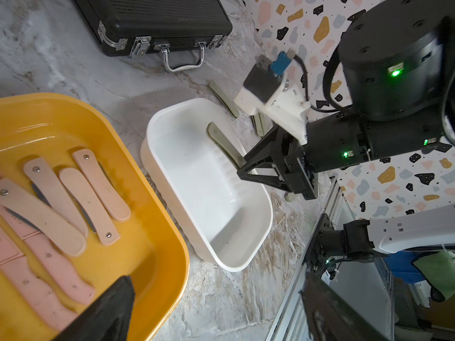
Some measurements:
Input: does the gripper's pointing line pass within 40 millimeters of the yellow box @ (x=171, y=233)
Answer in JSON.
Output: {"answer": false}
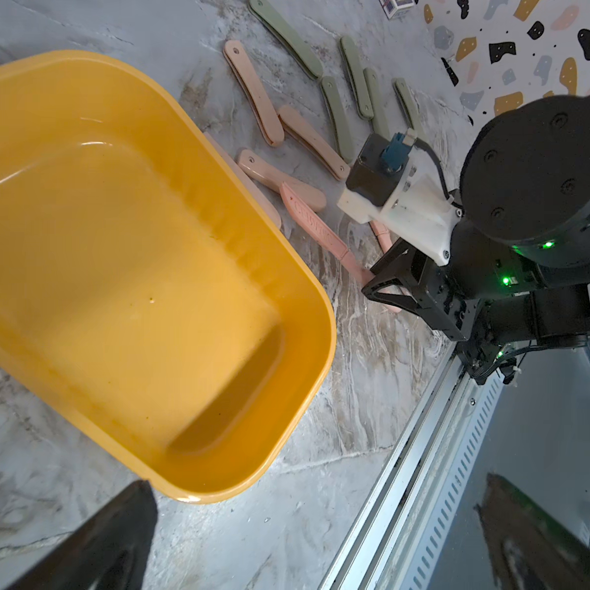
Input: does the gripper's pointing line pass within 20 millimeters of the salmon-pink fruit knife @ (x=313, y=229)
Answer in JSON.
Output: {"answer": true}
